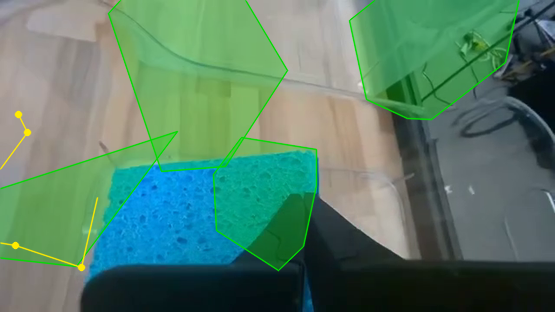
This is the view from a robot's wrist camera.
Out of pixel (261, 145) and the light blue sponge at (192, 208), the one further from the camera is pixel (261, 145).
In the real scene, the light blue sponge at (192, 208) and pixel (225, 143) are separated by 87 mm, point to point.
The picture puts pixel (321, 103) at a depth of 245 mm.
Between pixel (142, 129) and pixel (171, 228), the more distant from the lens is pixel (142, 129).
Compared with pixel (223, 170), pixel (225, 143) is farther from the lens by 76 mm.
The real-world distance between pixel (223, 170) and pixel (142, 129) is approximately 93 mm.
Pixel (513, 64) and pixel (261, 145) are 2511 mm apart.
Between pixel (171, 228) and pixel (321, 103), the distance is 170 mm.
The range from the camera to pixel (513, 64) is 1960 mm.
